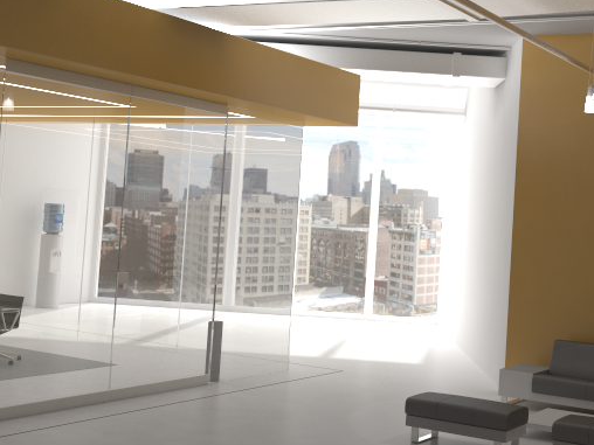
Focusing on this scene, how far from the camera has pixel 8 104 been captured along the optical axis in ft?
30.9

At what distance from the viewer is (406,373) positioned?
1414 cm

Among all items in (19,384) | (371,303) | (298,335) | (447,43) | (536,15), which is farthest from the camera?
(371,303)

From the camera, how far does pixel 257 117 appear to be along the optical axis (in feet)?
42.0

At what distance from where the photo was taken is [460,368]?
1493 centimetres

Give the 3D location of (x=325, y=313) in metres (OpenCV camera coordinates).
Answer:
(0.58, 1.84, 21.16)

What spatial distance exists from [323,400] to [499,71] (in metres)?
5.39

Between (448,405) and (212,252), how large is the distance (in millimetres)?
3814

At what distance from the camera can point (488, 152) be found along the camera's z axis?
609 inches

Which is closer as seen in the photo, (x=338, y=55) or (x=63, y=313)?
(x=63, y=313)

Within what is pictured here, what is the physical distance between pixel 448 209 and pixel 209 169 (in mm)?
9185

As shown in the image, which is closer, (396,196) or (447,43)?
(447,43)

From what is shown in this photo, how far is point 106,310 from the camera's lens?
1072 cm

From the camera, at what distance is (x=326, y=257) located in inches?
835

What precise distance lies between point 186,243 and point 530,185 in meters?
4.39

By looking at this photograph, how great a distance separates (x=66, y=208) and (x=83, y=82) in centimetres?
125

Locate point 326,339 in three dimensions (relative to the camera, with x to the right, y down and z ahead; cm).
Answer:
(50, 195, 1748)

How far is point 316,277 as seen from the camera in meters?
21.2

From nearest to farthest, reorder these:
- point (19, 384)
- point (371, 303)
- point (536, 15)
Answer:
point (19, 384) → point (536, 15) → point (371, 303)

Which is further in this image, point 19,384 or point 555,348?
point 555,348

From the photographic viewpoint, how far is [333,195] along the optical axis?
834 inches

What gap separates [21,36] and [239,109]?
3983 millimetres

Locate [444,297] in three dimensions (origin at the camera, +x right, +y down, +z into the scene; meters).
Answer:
(2.86, 1.44, 20.06)
